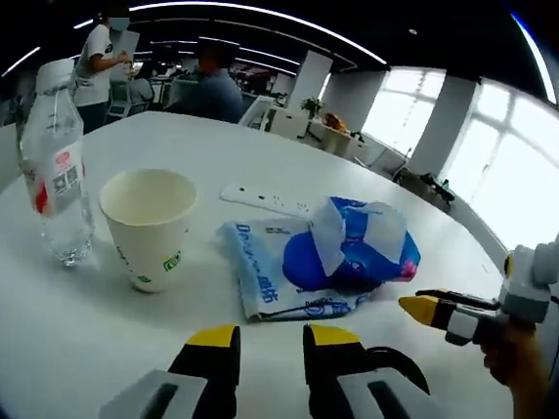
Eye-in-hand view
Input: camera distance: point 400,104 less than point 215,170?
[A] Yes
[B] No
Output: B
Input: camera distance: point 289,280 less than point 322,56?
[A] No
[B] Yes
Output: B
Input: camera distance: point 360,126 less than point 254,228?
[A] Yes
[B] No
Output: B
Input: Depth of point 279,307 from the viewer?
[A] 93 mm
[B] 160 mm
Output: B
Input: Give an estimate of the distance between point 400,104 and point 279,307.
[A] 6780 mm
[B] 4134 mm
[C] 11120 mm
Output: B
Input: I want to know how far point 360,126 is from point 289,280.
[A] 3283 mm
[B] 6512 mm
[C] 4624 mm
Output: C
